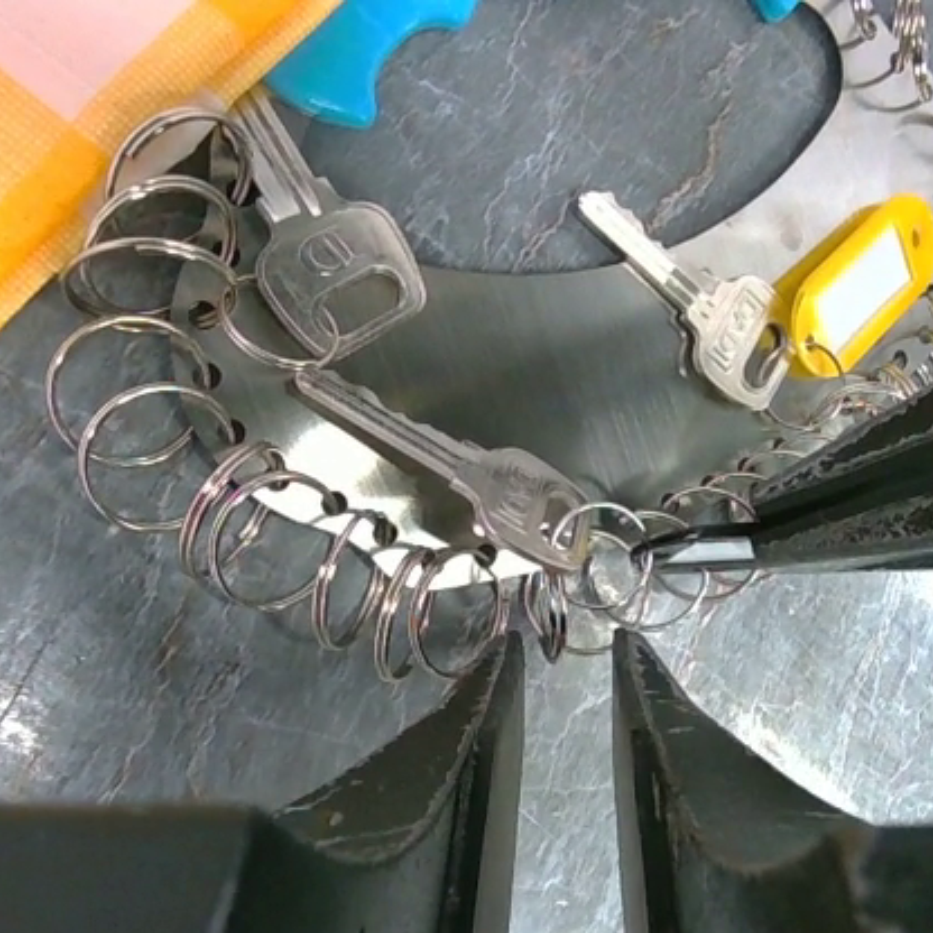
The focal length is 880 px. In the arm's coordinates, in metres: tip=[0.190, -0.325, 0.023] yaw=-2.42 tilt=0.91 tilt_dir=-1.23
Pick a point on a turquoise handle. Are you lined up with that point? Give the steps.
Turquoise handle: at (326, 77)
Spot straight below the gripper: (544, 643)
Error right in the image ~ -0.038 m
Error up in the image ~ 0.090 m
Image right, in the arm's axes = (cos(yaw), sin(yaw)) = (cos(-2.42), sin(-2.42)) = (-0.751, -0.661)
Image up, in the arm's axes = (-sin(yaw), cos(yaw)) = (0.661, -0.751)
Move = error right * image right + error up * image up = -0.038 * (-0.751, -0.661) + 0.090 * (0.661, -0.751) = (0.088, -0.042) m
Goal = tip + move = (0.190, -0.325) + (0.088, -0.042) = (0.278, -0.367) m
Distance to move = sqrt(0.088**2 + (-0.042)**2) = 0.098 m
Lined up (within 0.02 m)? 0.098 >= 0.02, so no
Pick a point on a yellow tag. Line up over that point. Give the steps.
Yellow tag: at (839, 301)
Spot straight below the gripper: (544, 643)
Error right in the image ~ 0.063 m
Error up in the image ~ 0.066 m
Image right, in the arm's axes = (cos(yaw), sin(yaw)) = (cos(-2.42), sin(-2.42)) = (-0.751, -0.661)
Image up, in the arm's axes = (-sin(yaw), cos(yaw)) = (0.661, -0.751)
Move = error right * image right + error up * image up = 0.063 * (-0.751, -0.661) + 0.066 * (0.661, -0.751) = (-0.004, -0.091) m
Goal = tip + move = (0.190, -0.325) + (-0.004, -0.091) = (0.186, -0.416) m
Distance to move = sqrt((-0.004)**2 + (-0.091)**2) = 0.091 m
Lined up before moving (within 0.02 m)? 0.091 >= 0.02, so no
